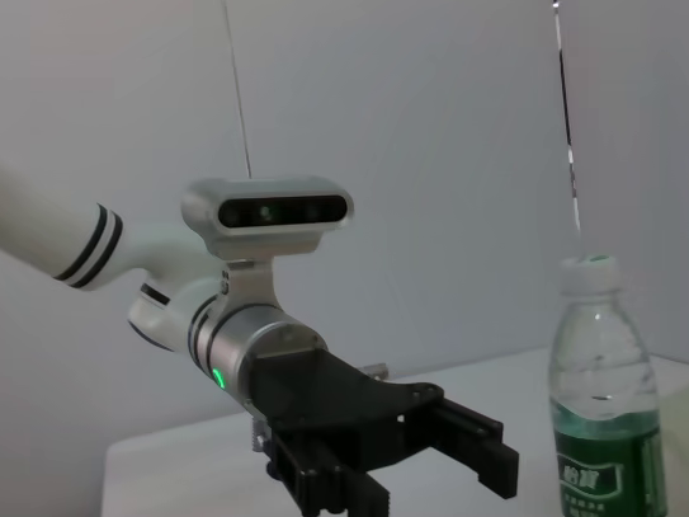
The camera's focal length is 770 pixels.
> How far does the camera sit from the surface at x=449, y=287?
Roughly 93.2 cm.
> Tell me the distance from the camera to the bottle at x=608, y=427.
Roughly 41.8 cm.
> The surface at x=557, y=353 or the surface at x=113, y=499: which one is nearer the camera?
The surface at x=557, y=353.
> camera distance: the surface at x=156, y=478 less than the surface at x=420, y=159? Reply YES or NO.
YES.
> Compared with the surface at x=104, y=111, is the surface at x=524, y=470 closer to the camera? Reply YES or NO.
YES.
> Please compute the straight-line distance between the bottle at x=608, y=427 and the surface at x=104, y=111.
Roughly 61.1 cm.
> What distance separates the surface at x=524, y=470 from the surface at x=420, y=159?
Roughly 41.8 cm.
